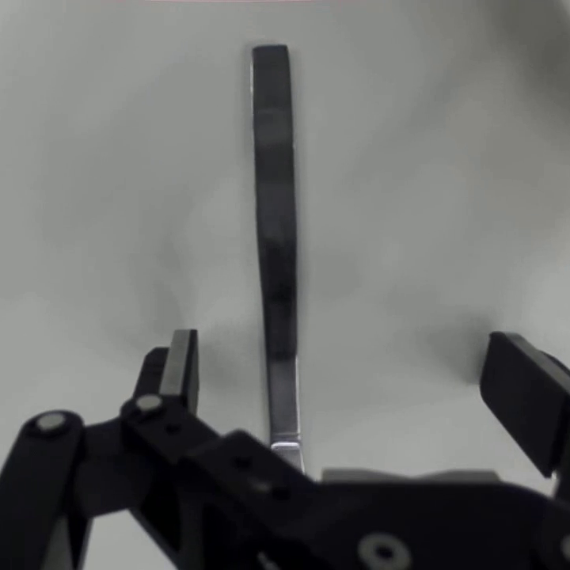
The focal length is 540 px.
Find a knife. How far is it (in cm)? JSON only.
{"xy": [275, 197], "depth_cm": 15.0}
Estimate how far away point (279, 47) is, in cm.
14.2
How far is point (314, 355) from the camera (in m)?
0.161
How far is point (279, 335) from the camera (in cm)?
15.9
